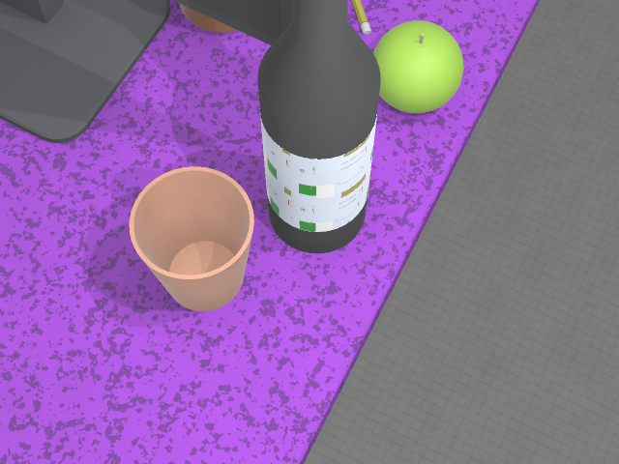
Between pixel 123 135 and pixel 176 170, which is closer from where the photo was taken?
pixel 176 170

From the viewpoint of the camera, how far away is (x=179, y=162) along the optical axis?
0.82 m

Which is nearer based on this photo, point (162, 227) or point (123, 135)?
point (162, 227)

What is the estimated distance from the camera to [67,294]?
0.77m

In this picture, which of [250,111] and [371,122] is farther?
[250,111]

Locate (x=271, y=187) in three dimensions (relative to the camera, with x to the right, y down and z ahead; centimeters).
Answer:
(-2.7, -3.2, 72.8)

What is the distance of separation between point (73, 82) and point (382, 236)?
28.3cm

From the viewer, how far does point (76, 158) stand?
0.82 meters

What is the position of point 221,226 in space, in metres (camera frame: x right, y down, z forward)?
(-0.066, -0.004, 0.765)

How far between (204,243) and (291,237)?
6.8cm

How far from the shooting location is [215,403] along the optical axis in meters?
0.74

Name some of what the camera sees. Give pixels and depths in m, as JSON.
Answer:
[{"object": "cup", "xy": [194, 235], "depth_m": 0.779}]

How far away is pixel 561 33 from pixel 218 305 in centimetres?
141.7

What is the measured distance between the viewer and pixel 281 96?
612mm

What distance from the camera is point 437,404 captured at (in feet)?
5.52

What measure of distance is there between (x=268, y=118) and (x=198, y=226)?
15.8cm

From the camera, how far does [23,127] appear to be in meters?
0.82

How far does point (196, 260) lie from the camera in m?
0.78
